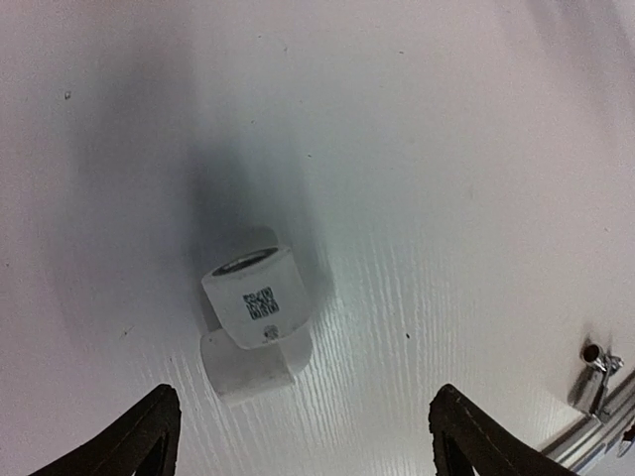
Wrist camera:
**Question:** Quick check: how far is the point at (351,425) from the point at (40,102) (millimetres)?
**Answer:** Roughly 238 mm.

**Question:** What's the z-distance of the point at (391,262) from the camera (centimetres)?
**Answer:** Roughly 16.6 cm.

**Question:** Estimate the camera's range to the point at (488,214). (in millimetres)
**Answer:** Roughly 178 mm.

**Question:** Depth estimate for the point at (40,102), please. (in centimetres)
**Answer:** Roughly 12.2 cm.

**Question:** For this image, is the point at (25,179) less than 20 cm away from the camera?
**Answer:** Yes.

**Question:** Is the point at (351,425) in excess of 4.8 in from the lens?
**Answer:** Yes.

